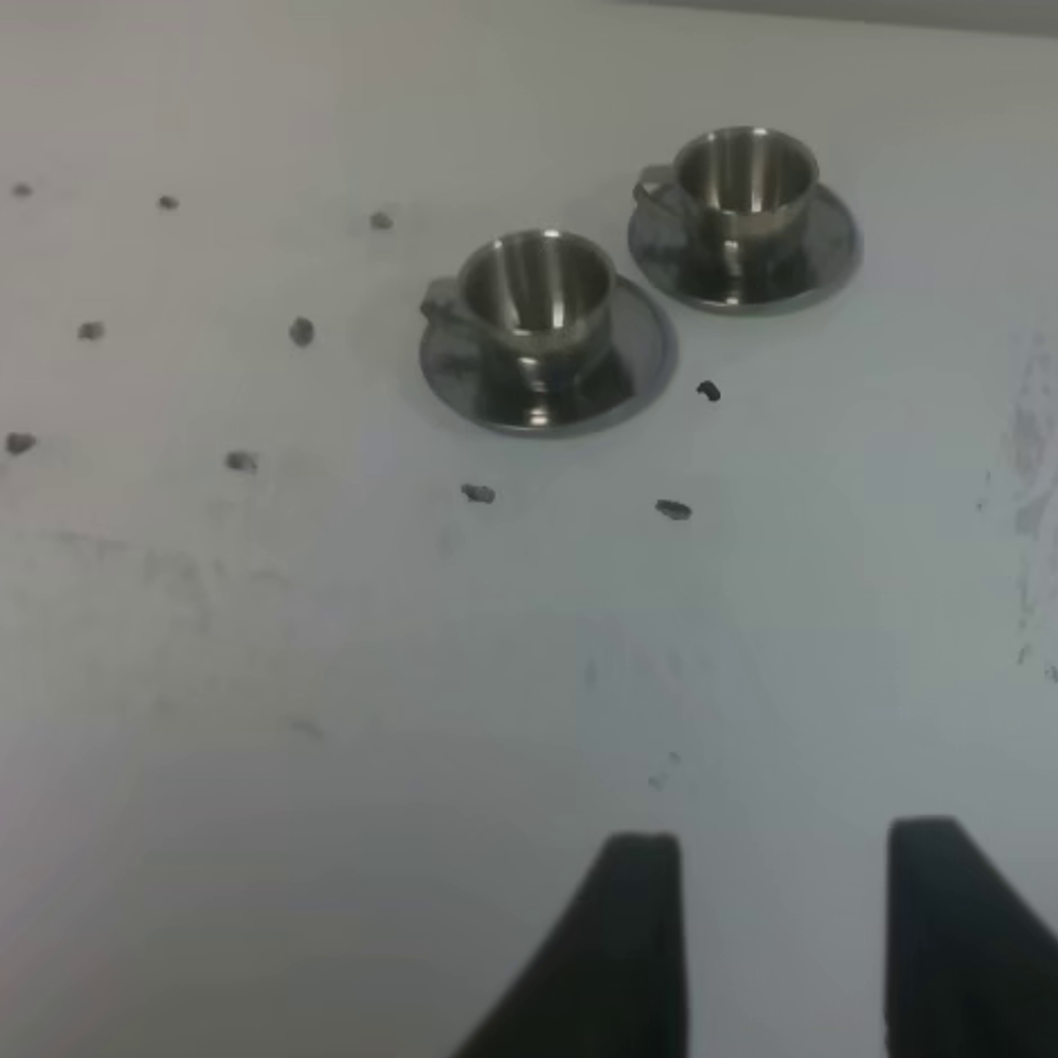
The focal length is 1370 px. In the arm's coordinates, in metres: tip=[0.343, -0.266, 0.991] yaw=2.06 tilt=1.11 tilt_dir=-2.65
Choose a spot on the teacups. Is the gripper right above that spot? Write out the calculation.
Teacups: at (534, 282)
Going straight down, the gripper lands: below the image
Error right in the image: about -0.065 m
Error up in the image: about 0.360 m
Image right, in the arm's axes = (cos(yaw), sin(yaw)) = (cos(2.06), sin(2.06)) = (-0.470, 0.883)
Image up, in the arm's axes = (-sin(yaw), cos(yaw)) = (-0.883, -0.470)
Move = error right * image right + error up * image up = -0.065 * (-0.470, 0.883) + 0.360 * (-0.883, -0.470) = (-0.287, -0.227) m
New position = tip + move = (0.343, -0.266) + (-0.287, -0.227) = (0.056, -0.493) m
Distance to move = sqrt((-0.287)^2 + (-0.227)^2) = 0.366 m
Lined up (within 0.02 m)? 0.366 >= 0.02, so no
